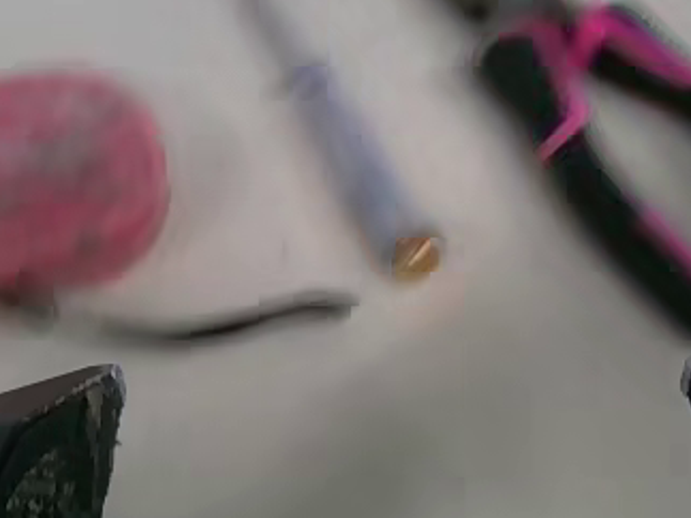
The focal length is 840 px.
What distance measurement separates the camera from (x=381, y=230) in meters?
0.192

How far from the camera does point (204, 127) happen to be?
0.207m

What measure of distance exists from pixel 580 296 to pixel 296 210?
66mm

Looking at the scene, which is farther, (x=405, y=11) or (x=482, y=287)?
(x=405, y=11)

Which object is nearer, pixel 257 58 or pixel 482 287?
pixel 482 287

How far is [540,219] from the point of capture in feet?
0.645

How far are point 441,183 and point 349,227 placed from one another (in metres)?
0.026

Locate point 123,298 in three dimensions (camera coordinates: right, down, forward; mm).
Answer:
(-46, 8, 175)

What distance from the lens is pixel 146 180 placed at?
187 millimetres

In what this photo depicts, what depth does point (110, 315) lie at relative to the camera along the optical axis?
6.78 inches

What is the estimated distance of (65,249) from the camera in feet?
0.580

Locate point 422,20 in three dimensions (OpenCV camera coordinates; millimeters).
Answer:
(21, -66, 237)

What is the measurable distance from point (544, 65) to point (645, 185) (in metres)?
0.041

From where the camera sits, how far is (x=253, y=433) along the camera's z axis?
0.158 m

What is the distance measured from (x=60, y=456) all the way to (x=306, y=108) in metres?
0.146

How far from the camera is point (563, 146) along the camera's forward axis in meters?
0.206

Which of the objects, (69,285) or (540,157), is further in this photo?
(540,157)

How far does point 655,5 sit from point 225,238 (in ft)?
0.484

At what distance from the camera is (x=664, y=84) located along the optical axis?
219 millimetres

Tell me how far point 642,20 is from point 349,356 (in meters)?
0.128

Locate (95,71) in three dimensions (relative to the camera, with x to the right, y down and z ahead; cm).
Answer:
(-6.3, -4.7, 21.5)
